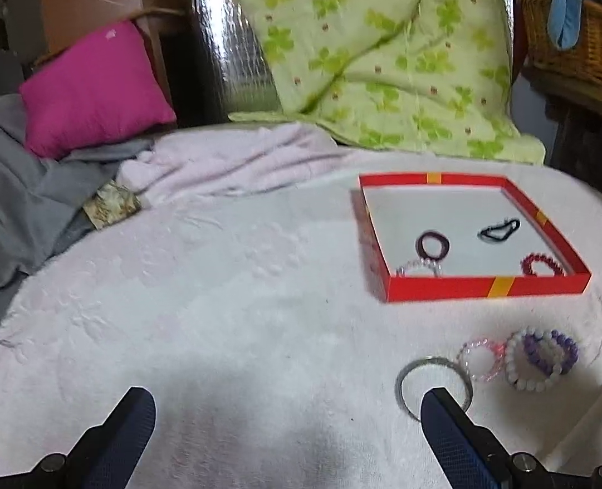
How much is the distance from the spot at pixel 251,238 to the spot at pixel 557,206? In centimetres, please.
Roughly 55.0 centimetres in a straight line.
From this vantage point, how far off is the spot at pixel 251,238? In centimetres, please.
Estimated at 45.9 centimetres.
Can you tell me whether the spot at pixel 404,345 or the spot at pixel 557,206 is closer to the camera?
I'd say the spot at pixel 404,345.
